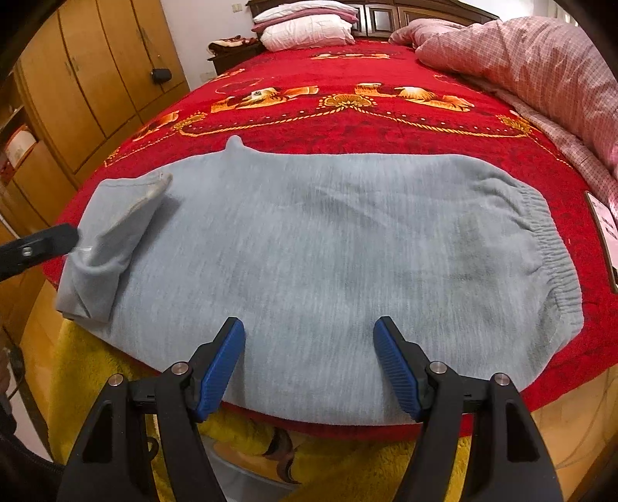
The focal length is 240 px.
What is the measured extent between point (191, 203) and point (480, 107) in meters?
0.467

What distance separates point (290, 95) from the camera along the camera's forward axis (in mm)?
330

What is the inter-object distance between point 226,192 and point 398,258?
144 millimetres

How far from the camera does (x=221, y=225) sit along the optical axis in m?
0.167

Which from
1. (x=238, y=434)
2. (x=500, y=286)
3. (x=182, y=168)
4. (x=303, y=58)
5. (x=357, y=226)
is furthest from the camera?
(x=303, y=58)

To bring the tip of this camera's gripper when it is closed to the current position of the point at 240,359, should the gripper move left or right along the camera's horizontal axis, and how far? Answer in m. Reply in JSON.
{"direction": "left", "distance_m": 0.039}

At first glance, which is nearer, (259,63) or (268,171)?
(268,171)

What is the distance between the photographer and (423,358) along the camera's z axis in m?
0.078

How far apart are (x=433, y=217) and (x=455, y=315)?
6.4 centimetres

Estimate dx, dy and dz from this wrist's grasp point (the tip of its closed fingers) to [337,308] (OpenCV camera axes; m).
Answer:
(0.013, -0.010, -0.006)

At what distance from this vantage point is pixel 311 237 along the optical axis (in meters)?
0.148

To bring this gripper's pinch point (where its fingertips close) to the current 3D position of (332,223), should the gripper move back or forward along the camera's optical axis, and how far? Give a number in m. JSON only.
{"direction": "forward", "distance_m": 0.021}

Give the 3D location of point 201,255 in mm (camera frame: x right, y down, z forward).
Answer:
(-77, -2, 157)

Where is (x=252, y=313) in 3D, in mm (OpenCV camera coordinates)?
(-33, 31, 130)

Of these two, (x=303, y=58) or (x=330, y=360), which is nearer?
(x=330, y=360)

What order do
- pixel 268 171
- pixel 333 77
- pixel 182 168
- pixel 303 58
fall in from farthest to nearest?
pixel 303 58
pixel 333 77
pixel 182 168
pixel 268 171

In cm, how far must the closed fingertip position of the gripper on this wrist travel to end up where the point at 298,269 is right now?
3.2

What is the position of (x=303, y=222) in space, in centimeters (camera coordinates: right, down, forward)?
(-0.4, -2.4, 15.4)

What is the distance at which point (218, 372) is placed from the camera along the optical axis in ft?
0.256

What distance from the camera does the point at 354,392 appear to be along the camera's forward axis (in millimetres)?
100

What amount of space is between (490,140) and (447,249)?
0.701 feet

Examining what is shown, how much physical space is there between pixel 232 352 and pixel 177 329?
62 mm

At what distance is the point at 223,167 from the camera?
20.4cm

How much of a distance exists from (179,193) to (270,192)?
9.9 cm

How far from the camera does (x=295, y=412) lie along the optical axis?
0.102 m

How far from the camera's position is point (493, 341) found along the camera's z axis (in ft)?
0.294

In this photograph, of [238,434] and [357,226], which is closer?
[357,226]
